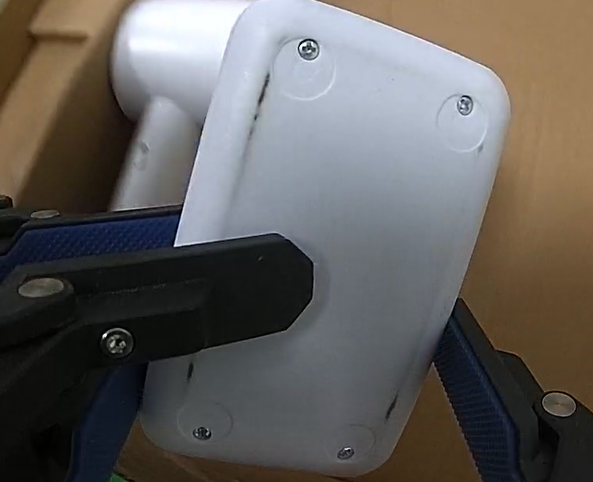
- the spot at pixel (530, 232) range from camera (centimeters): 16
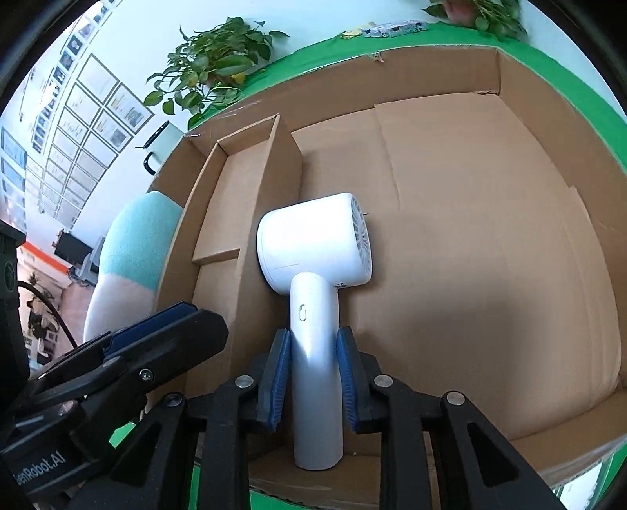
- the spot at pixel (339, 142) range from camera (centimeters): 24
